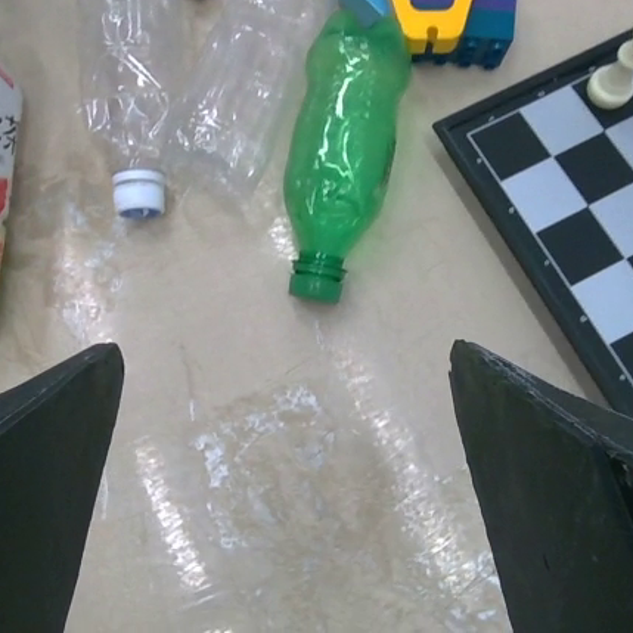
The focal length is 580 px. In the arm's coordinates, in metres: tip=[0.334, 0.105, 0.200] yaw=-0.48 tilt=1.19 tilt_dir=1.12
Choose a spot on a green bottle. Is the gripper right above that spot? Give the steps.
Green bottle: pixel (357, 65)
Going straight down, the gripper lands at: (305, 420)
Offset right in the image ≈ 0.031 m
Offset up in the image ≈ 0.183 m
Image right, in the arm's axes = (cos(yaw), sin(yaw)) = (cos(-0.48), sin(-0.48)) = (0.887, -0.462)
Image up, in the arm's axes = (-sin(yaw), cos(yaw)) = (0.462, 0.887)
Move = offset right * image right + offset up * image up = 0.031 * (0.887, -0.462) + 0.183 * (0.462, 0.887) = (0.112, 0.148) m
Goal = tip + move = (0.334, 0.105) + (0.112, 0.148) = (0.446, 0.253) m
Distance to move = sqrt(0.112^2 + 0.148^2) = 0.186 m
Lined up (within 0.02 m)? 0.186 >= 0.02, so no
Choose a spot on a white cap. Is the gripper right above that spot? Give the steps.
White cap: pixel (137, 189)
Going straight down, the gripper lands at: (305, 420)
Offset right in the image ≈ -0.096 m
Offset up in the image ≈ 0.128 m
Image right, in the arm's axes = (cos(yaw), sin(yaw)) = (cos(-0.48), sin(-0.48)) = (0.887, -0.462)
Image up, in the arm's axes = (-sin(yaw), cos(yaw)) = (0.462, 0.887)
Move = offset right * image right + offset up * image up = -0.096 * (0.887, -0.462) + 0.128 * (0.462, 0.887) = (-0.026, 0.158) m
Goal = tip + move = (0.334, 0.105) + (-0.026, 0.158) = (0.308, 0.263) m
Distance to move = sqrt((-0.026)^2 + 0.158^2) = 0.160 m
Lined up (within 0.02 m)? 0.160 >= 0.02, so no
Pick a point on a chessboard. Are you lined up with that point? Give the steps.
Chessboard: pixel (620, 208)
Going straight down, the gripper lands at: (305, 420)
Offset right in the image ≈ 0.179 m
Offset up in the image ≈ 0.113 m
Image right, in the arm's axes = (cos(yaw), sin(yaw)) = (cos(-0.48), sin(-0.48)) = (0.887, -0.462)
Image up, in the arm's axes = (-sin(yaw), cos(yaw)) = (0.462, 0.887)
Move = offset right * image right + offset up * image up = 0.179 * (0.887, -0.462) + 0.113 * (0.462, 0.887) = (0.211, 0.018) m
Goal = tip + move = (0.334, 0.105) + (0.211, 0.018) = (0.545, 0.123) m
Distance to move = sqrt(0.211^2 + 0.018^2) = 0.212 m
Lined up (within 0.02 m)? 0.212 >= 0.02, so no
